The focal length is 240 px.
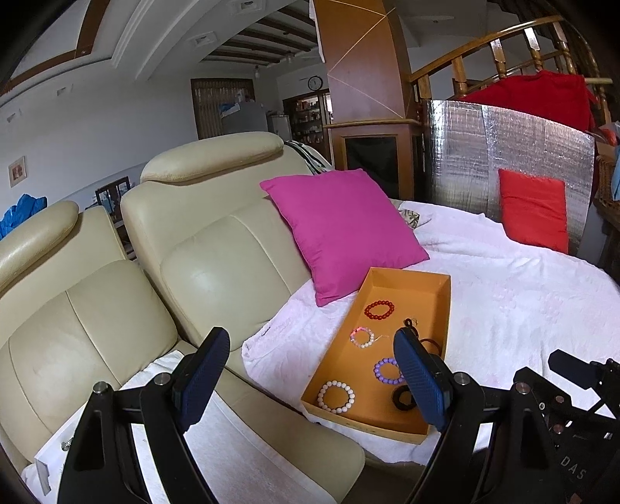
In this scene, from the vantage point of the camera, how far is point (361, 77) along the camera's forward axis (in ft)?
2.76

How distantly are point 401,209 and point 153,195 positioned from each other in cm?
85.5

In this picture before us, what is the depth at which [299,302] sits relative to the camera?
22.78 inches

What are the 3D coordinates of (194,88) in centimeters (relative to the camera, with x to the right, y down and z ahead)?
(-211.2, -325.9, 309.0)

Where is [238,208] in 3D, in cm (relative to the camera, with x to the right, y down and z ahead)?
(-20.3, -16.5, 65.2)

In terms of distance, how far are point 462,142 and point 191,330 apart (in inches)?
53.88

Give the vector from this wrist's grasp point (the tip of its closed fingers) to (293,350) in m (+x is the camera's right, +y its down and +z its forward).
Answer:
(-0.033, 0.143, 0.352)

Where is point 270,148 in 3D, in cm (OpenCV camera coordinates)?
(-13.8, -41.8, 76.7)

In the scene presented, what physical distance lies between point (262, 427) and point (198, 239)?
43.9 centimetres

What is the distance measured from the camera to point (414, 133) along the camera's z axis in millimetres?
922

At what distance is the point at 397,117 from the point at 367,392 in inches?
41.64

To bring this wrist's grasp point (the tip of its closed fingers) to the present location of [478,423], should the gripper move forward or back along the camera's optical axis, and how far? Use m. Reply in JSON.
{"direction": "back", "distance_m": 0.081}

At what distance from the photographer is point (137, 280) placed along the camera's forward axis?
516 mm

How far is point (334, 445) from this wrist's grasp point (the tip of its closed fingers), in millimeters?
319

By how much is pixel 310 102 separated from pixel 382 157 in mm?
4585

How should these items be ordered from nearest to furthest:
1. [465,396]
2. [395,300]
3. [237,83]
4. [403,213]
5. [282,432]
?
[465,396], [282,432], [395,300], [403,213], [237,83]

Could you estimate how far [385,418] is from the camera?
1.011 feet

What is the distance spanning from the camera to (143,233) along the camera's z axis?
0.51m

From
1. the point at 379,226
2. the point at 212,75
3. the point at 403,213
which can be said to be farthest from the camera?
the point at 212,75

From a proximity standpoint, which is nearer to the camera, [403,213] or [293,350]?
[293,350]

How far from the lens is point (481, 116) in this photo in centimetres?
75.0

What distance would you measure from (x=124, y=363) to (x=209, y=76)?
4992 millimetres

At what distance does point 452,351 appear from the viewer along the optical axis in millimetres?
378

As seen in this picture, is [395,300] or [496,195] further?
[496,195]

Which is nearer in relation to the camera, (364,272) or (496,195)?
(364,272)

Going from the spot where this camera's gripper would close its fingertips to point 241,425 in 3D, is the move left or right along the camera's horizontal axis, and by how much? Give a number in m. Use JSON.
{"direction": "left", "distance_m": 0.113}

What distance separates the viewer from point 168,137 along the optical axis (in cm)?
305.8
